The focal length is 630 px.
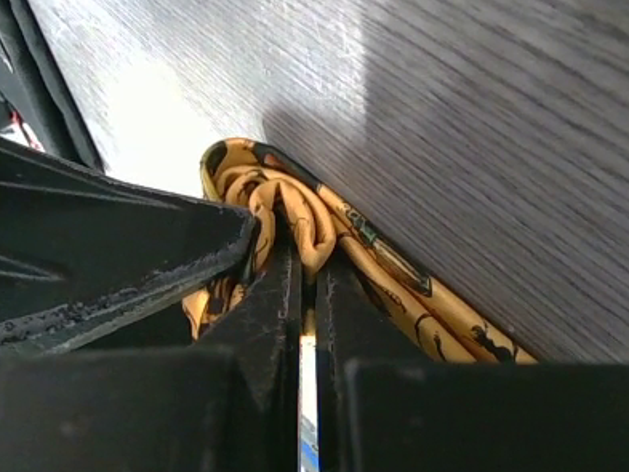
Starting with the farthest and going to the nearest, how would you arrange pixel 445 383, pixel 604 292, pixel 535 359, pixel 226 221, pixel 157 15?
1. pixel 157 15
2. pixel 226 221
3. pixel 535 359
4. pixel 604 292
5. pixel 445 383

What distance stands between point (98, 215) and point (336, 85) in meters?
0.057

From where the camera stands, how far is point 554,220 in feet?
0.279

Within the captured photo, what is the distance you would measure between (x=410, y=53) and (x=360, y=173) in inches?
1.44

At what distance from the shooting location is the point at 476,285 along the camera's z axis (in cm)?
11.2

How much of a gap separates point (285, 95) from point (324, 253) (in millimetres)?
34

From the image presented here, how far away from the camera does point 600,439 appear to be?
0.106 ft

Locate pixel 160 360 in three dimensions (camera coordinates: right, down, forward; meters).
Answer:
(-0.010, 0.008, 0.040)

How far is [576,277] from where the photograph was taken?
0.088 m

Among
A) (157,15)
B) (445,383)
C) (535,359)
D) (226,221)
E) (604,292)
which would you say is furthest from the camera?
(157,15)

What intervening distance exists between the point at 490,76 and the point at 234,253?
0.066 metres

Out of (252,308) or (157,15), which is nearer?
(252,308)

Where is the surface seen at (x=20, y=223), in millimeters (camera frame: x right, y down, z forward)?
(-60, -3, 128)

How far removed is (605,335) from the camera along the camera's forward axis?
91 mm

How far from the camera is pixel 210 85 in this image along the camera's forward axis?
0.159 m

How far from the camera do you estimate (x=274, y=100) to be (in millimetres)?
134

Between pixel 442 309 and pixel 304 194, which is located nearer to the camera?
pixel 442 309

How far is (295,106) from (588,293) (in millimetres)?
68

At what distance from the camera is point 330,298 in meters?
0.109

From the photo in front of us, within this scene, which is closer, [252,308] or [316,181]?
[252,308]

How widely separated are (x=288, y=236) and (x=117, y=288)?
4.0cm

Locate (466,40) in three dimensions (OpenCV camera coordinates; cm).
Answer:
(1.9, -2.5, 7.8)

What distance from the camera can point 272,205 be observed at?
5.62 inches
